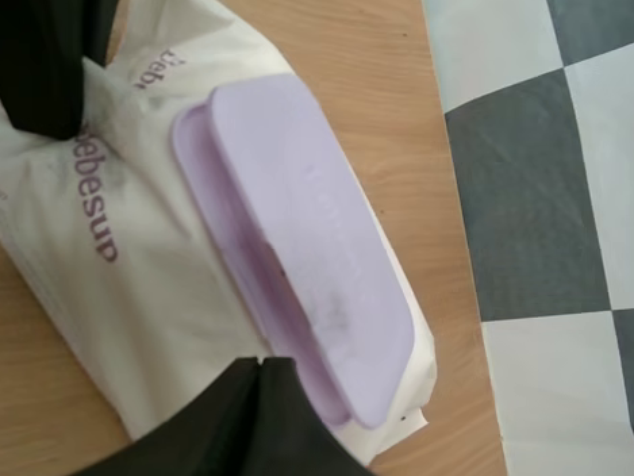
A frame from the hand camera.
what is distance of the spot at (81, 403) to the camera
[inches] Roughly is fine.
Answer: The spot at (81, 403) sits about 8 inches away.
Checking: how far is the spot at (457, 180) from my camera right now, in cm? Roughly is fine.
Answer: It's about 39 centimeters away.
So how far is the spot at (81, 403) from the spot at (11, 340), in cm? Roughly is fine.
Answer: Roughly 3 centimeters in a straight line.
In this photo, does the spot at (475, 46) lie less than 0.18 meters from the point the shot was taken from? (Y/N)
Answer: N
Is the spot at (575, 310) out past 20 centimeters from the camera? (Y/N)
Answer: Y
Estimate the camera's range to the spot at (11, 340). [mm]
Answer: I'd say 187 millimeters.
